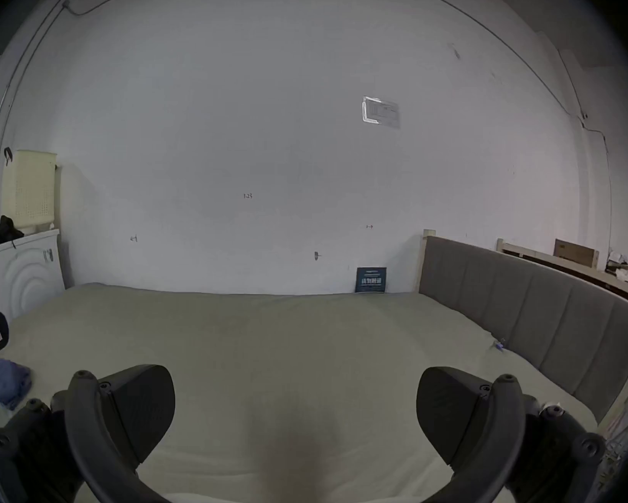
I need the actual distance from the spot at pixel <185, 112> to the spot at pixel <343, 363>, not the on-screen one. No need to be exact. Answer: 126 centimetres
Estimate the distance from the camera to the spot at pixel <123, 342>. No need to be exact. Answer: 46 centimetres
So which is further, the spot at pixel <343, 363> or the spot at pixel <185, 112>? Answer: the spot at pixel <185, 112>
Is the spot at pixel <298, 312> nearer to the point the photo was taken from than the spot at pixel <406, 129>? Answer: yes
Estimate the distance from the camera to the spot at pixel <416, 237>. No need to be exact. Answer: 116 centimetres
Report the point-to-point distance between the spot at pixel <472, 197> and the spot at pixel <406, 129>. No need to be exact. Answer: 64 centimetres
